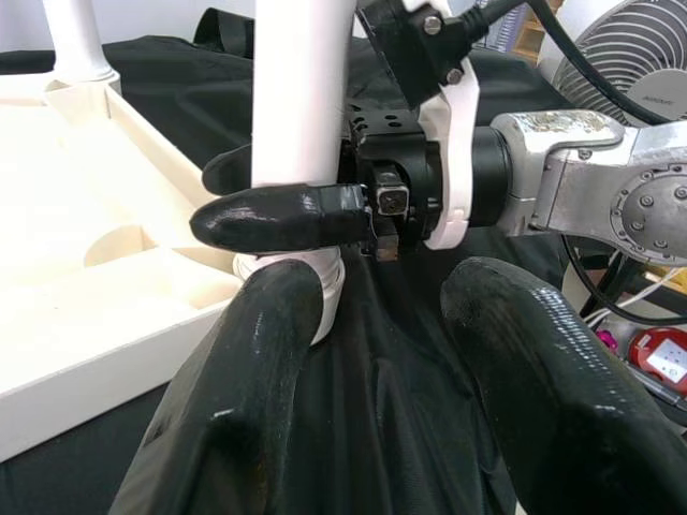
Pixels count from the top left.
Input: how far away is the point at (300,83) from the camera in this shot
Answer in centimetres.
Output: 15.1 cm
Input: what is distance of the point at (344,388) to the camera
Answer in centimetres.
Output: 18.7 cm
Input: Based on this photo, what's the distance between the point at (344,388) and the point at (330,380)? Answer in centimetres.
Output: 0.8 cm
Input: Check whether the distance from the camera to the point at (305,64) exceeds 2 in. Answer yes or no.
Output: Yes
